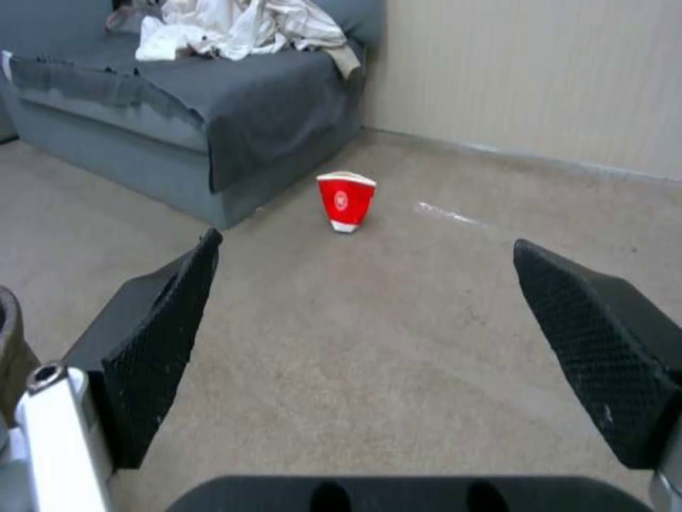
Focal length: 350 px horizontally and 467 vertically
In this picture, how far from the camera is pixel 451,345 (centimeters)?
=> 62.0 cm
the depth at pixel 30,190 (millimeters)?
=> 1180 mm
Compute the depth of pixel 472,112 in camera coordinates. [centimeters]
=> 120.6 cm
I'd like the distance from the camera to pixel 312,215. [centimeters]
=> 97.0 cm
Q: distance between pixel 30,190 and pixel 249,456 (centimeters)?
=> 123.0 cm
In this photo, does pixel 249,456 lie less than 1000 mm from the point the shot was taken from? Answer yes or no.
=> Yes
